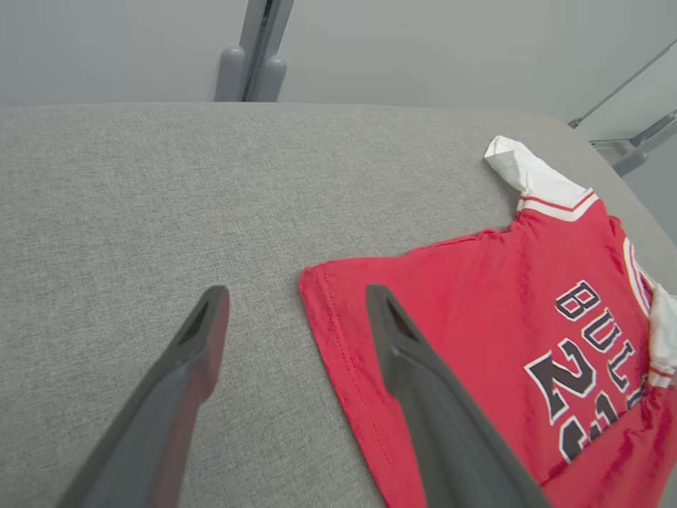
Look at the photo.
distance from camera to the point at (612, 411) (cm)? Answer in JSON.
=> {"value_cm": 27.0}
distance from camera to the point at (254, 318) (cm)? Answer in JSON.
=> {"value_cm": 19.2}
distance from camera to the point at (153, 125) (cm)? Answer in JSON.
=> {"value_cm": 24.2}
